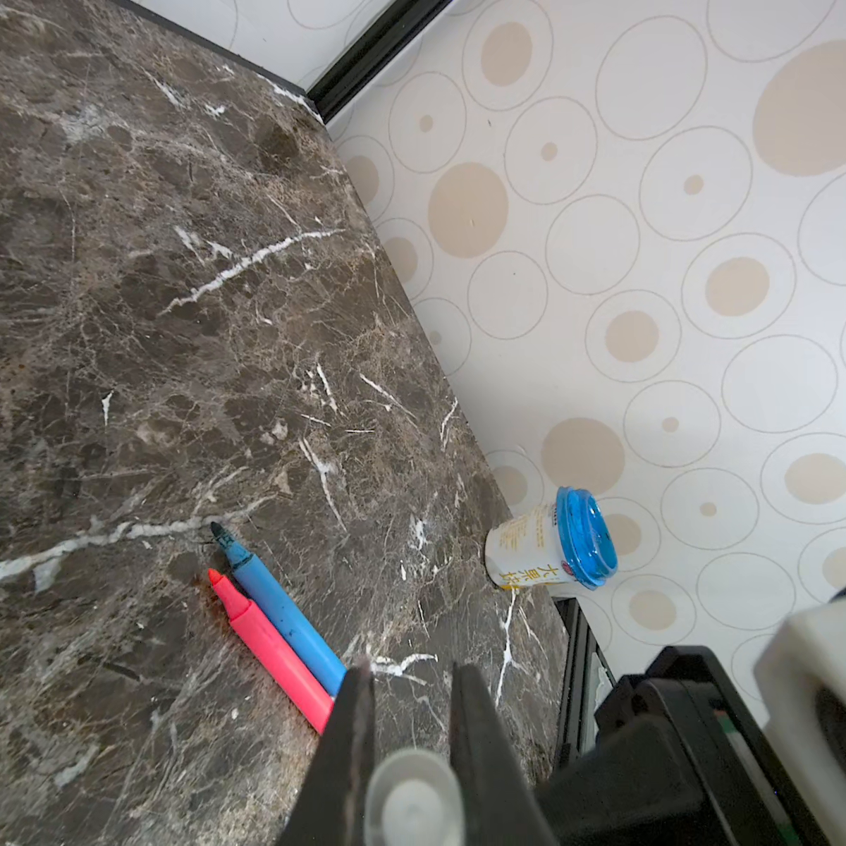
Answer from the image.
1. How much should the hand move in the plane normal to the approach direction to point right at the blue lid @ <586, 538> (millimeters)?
167mm to the right, 203mm down
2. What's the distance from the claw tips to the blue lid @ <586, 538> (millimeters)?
About 390mm
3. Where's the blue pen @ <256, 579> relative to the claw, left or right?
Left
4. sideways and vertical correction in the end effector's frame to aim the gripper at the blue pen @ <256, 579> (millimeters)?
81mm to the left, 97mm down
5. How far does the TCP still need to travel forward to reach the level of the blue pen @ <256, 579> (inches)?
About 5.1in
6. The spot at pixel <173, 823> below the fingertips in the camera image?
Yes
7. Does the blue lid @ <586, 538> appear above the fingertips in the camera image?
Yes
